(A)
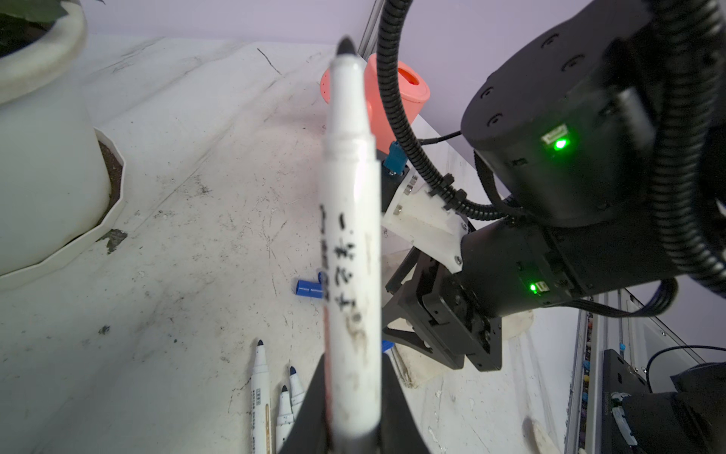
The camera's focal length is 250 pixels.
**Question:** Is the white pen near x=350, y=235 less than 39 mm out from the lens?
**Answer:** nope

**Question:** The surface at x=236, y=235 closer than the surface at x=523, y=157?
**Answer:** nope

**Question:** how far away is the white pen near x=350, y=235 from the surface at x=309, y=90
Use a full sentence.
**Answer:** A string stretched from the surface at x=309, y=90 to the white pen near x=350, y=235 would measure 463 mm.

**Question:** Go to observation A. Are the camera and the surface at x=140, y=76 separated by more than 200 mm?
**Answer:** yep

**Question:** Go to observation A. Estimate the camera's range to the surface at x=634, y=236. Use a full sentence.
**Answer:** Looking through the camera, the surface at x=634, y=236 is about 114 mm away.

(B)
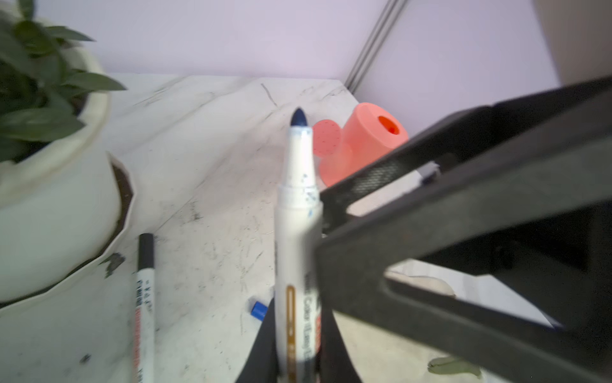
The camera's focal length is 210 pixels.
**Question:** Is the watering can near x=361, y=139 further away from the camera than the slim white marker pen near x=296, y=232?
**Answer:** yep

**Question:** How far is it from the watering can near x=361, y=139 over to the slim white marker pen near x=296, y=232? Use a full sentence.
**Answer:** Taking depth into account, the watering can near x=361, y=139 and the slim white marker pen near x=296, y=232 are 267 mm apart.

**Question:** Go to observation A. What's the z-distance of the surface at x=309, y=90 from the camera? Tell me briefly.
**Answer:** The depth of the surface at x=309, y=90 is 453 mm.

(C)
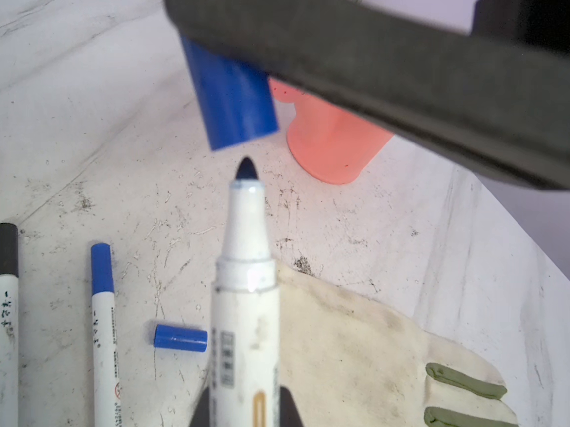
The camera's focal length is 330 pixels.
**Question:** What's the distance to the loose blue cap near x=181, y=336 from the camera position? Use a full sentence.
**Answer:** The distance from the camera to the loose blue cap near x=181, y=336 is 212 mm.

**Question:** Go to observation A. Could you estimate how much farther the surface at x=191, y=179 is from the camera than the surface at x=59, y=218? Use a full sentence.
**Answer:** Relative to the camera, the surface at x=191, y=179 is deeper than the surface at x=59, y=218 by 98 mm.

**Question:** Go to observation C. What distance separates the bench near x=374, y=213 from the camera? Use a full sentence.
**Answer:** The distance between the lens and the bench near x=374, y=213 is 376 mm.

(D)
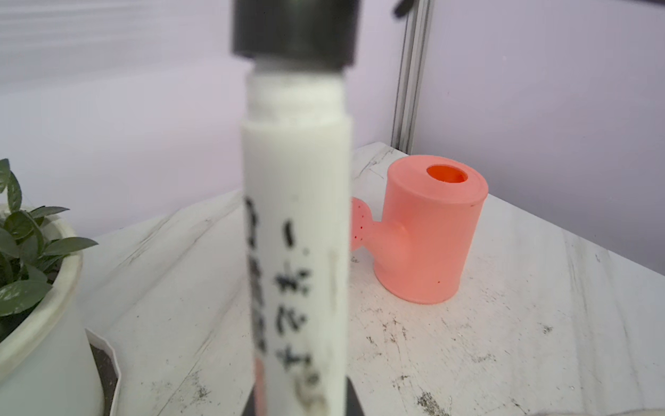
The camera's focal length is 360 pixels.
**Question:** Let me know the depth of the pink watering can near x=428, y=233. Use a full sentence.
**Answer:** The depth at the pink watering can near x=428, y=233 is 344 mm.

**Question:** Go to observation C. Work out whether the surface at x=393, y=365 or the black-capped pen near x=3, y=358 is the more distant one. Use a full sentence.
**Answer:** Comparing how far the surface at x=393, y=365 and the black-capped pen near x=3, y=358 are from the camera, the farther is the surface at x=393, y=365.

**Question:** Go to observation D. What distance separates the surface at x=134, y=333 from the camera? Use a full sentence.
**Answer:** The range from the camera to the surface at x=134, y=333 is 330 mm.

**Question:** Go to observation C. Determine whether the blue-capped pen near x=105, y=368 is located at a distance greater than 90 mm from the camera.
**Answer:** yep

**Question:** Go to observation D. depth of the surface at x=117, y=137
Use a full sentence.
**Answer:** The picture puts the surface at x=117, y=137 at a depth of 409 mm.

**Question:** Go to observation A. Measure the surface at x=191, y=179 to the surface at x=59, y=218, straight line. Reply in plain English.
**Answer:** Straight-line distance, the surface at x=191, y=179 to the surface at x=59, y=218: 109 mm.

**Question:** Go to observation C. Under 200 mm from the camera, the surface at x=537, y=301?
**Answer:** nope

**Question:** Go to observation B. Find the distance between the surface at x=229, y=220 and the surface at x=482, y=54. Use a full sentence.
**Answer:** The distance separating the surface at x=229, y=220 and the surface at x=482, y=54 is roughly 564 mm.

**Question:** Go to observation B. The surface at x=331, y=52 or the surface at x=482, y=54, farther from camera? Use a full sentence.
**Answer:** Seen from the camera, of the surface at x=331, y=52 and the surface at x=482, y=54 the further one is the surface at x=331, y=52.

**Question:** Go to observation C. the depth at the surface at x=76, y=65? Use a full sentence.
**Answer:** The camera sees the surface at x=76, y=65 at a depth of 302 mm.

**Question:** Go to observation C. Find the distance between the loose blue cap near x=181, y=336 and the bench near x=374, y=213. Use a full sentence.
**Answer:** The Euclidean distance from the loose blue cap near x=181, y=336 to the bench near x=374, y=213 measures 243 mm.

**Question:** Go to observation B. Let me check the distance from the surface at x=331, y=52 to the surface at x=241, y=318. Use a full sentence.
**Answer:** The surface at x=331, y=52 and the surface at x=241, y=318 are 567 mm apart.

